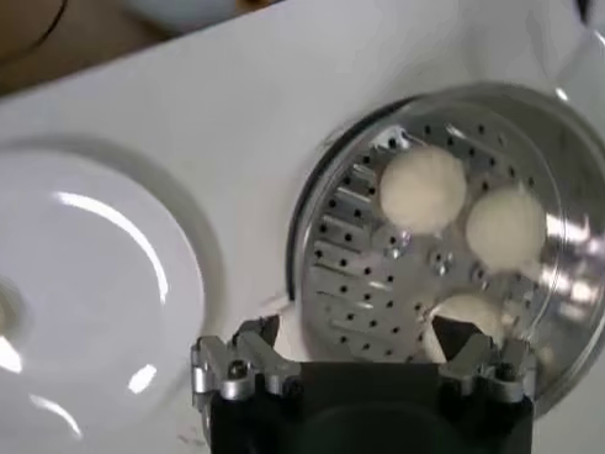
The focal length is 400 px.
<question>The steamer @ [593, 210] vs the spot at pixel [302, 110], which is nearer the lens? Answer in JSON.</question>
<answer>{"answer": "steamer @ [593, 210]"}</answer>
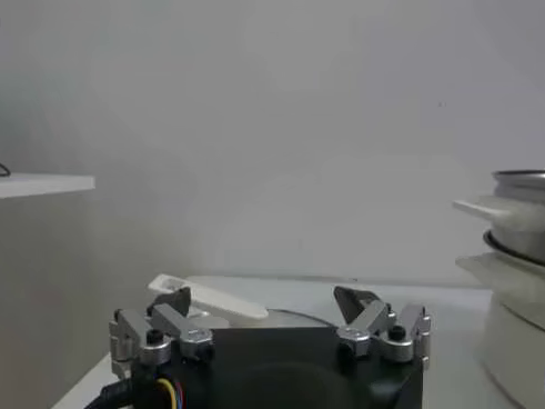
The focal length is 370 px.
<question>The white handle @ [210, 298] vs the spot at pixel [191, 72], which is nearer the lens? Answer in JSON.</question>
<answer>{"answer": "white handle @ [210, 298]"}</answer>
